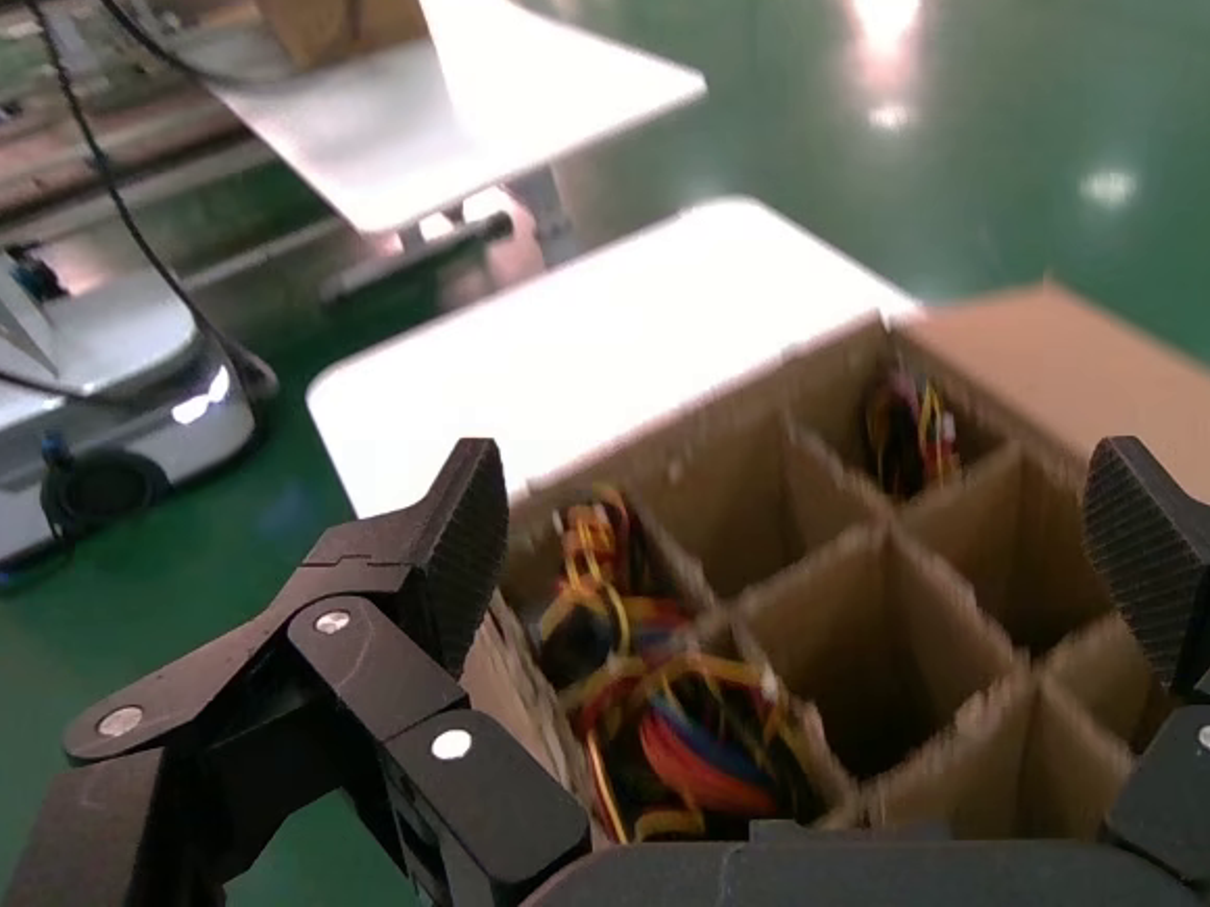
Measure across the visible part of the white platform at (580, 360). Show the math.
Physical span ~ 59.4 cm
Endpoints: (337, 466), (835, 251)
Span in pixels = sqrt((835 - 337)**2 + (466 - 251)**2) = 542 px
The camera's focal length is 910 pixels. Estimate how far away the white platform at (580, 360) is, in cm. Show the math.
Distance = focal length * physical span / span in pixels = 910 * 59.4 / 542 = 99.7 cm
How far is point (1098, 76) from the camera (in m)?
2.72
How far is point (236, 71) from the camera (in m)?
1.79
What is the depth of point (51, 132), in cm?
218.3
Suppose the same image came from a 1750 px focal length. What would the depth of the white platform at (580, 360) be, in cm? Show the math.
Distance = focal length * physical span / span in pixels = 1750 * 59.4 / 542 = 191.8 cm
